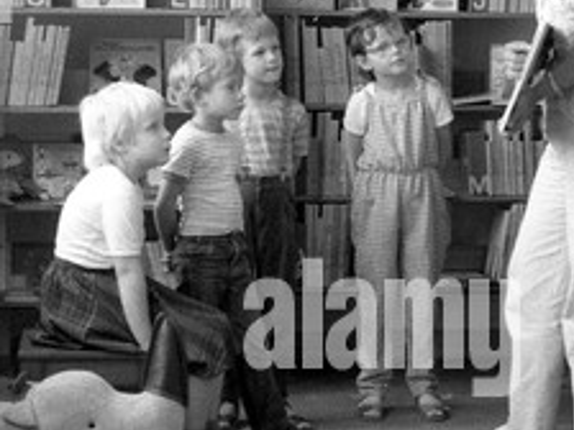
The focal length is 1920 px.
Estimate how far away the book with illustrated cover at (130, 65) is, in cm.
678.9
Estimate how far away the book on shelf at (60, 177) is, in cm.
677.7
